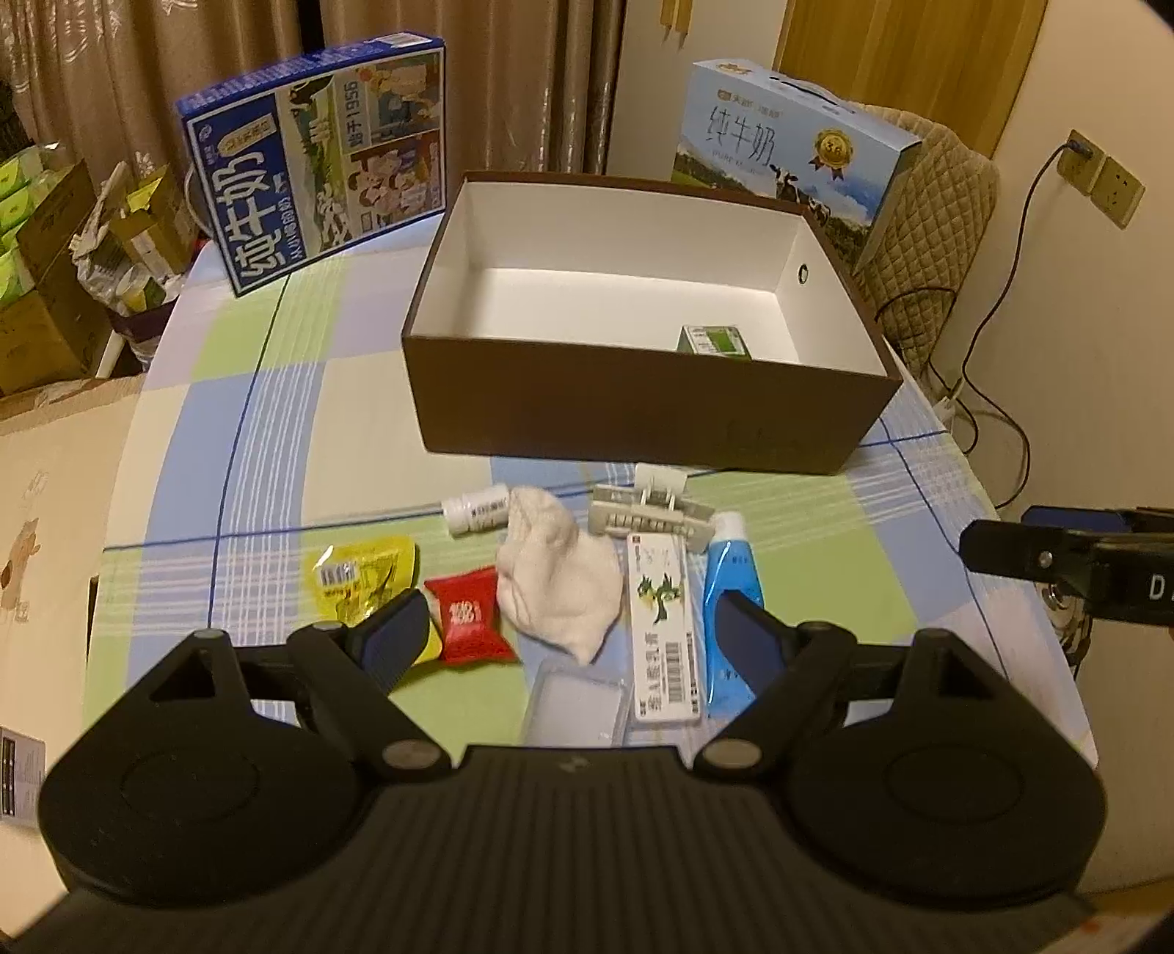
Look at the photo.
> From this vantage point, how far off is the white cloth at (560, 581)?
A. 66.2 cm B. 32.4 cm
B.
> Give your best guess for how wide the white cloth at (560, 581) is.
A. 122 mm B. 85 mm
B.
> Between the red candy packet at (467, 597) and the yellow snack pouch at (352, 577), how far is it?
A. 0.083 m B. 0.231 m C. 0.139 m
A.
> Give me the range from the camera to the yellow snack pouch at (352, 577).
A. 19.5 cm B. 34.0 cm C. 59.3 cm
B.
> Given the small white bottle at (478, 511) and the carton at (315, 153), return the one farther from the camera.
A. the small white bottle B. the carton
B.
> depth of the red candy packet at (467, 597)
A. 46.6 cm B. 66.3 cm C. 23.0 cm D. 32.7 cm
D.
